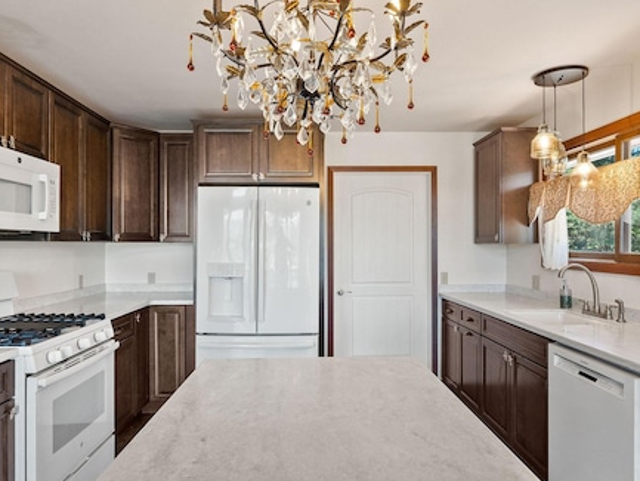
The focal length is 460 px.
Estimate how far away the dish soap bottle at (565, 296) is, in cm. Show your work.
Endpoints: (565, 278), (566, 309)
Real size ≈ 20.4 cm
Apparent size = √((566 − 565)² + (309 − 278)²) = 31 px
Depth = focal length × real size / apparent size = 460 × 20.4 / 31 = 302.7 cm
